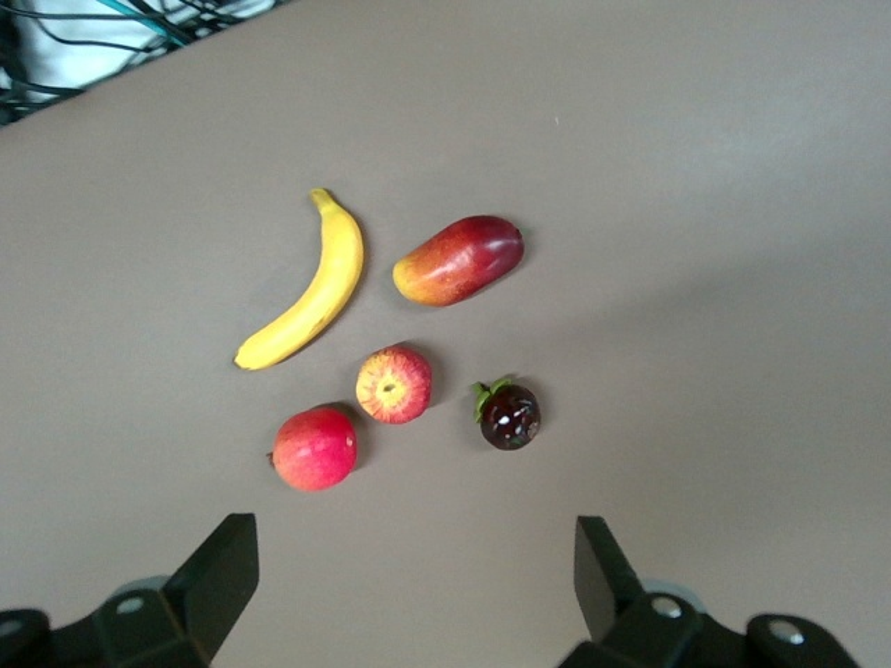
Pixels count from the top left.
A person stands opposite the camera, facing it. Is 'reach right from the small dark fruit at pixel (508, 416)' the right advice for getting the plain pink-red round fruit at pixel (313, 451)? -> Yes
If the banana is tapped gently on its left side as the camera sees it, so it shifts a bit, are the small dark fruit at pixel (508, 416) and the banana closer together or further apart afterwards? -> Closer together
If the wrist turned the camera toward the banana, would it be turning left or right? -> Left
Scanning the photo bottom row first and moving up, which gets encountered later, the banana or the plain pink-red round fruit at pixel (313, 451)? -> The banana
